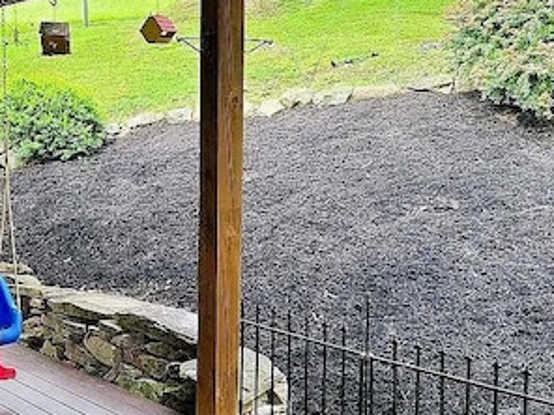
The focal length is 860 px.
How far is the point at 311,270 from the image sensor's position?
5.72 metres

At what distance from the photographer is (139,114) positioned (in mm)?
9451

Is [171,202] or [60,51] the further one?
[171,202]

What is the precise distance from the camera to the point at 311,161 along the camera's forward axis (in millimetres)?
7367

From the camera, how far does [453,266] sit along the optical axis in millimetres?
5527

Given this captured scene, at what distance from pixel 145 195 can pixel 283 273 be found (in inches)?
81.5

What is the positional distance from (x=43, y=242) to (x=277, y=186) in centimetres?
199

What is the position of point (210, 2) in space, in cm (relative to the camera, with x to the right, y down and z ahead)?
(-28, -83, 359)

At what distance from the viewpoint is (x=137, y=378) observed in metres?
4.45

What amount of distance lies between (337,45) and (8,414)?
23.6ft

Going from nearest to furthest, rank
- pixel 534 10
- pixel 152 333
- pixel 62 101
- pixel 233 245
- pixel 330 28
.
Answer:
pixel 233 245, pixel 152 333, pixel 534 10, pixel 62 101, pixel 330 28

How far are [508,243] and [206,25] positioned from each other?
2879 mm

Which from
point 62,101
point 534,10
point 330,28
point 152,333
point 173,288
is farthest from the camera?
point 330,28

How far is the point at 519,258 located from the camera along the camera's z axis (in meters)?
5.53

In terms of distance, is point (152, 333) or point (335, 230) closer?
point (152, 333)

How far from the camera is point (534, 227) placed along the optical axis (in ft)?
19.1

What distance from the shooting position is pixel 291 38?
35.8 feet

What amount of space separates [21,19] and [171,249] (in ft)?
32.2

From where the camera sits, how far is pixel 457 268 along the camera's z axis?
217 inches

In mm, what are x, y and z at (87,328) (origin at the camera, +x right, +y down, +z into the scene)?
(-1079, 684, 4770)

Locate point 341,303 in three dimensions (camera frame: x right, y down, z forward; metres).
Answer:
(0.38, 0.59, 5.27)

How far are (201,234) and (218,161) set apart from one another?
328 millimetres
